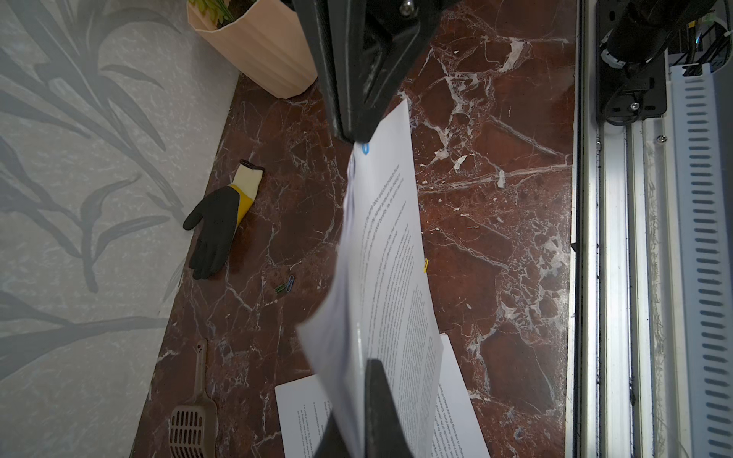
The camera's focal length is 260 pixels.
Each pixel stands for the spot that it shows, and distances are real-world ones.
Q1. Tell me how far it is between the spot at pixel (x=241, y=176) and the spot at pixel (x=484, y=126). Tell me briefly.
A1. Straight line: 486 millimetres.

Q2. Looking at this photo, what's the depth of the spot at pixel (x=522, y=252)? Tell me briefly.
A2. Close to 357 millimetres.

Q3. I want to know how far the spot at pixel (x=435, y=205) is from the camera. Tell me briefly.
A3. Approximately 413 millimetres.

